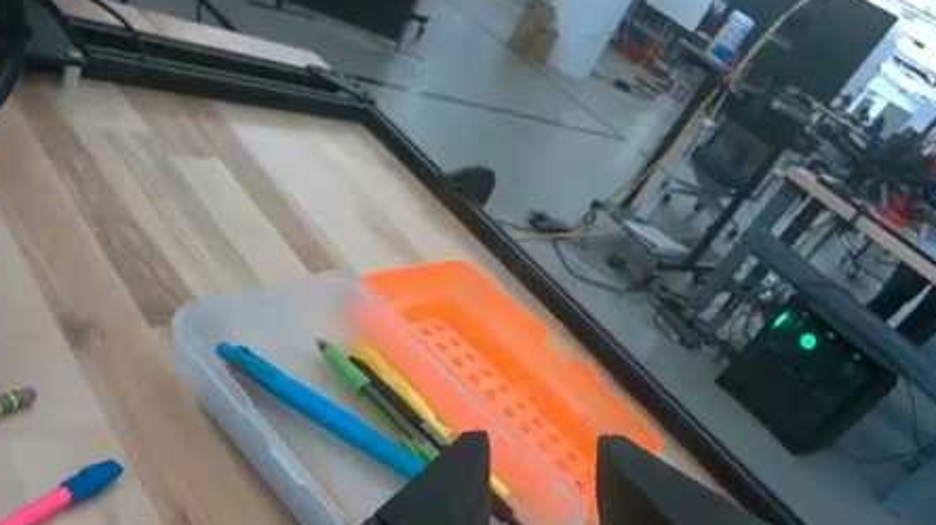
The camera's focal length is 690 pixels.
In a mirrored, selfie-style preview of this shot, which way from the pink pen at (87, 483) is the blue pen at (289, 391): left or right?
Left.
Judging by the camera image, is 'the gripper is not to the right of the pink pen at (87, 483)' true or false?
False.
